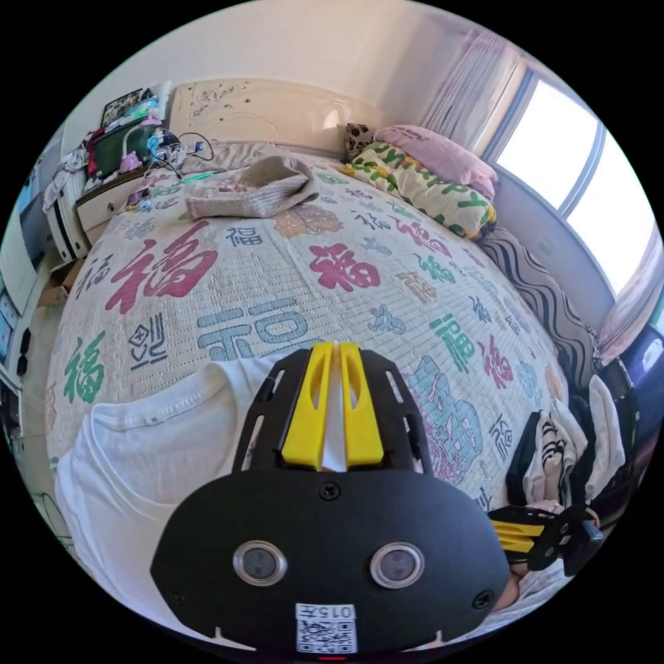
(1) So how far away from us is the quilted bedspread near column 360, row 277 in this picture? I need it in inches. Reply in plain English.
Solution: The camera is 14.4in from the quilted bedspread near column 360, row 277.
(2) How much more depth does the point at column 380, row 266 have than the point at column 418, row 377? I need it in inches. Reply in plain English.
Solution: Just about 5.2in.
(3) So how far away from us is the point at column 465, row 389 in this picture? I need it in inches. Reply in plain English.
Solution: It's 11.4in away.
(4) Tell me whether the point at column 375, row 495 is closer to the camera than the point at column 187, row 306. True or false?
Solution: true
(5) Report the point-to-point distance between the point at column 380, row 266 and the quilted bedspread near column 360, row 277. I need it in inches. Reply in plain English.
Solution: That's roughly 3.0in.
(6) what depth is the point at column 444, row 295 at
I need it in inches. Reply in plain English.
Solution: The point at column 444, row 295 sits about 16.3in away.
